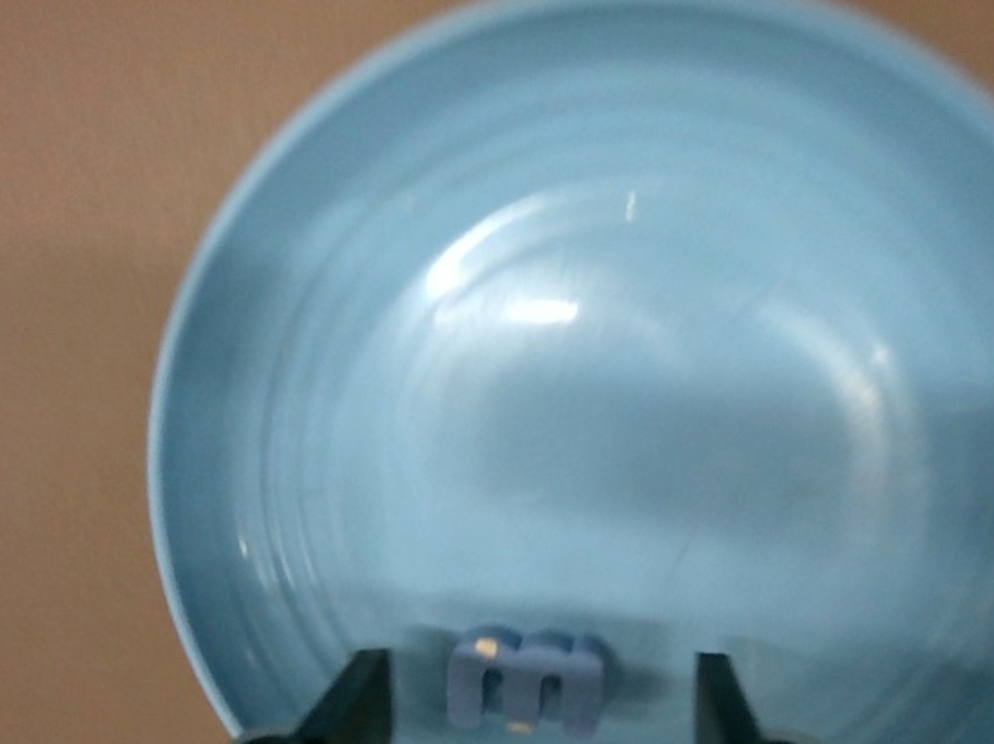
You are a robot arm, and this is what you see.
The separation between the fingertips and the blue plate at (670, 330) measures 9.2 cm.
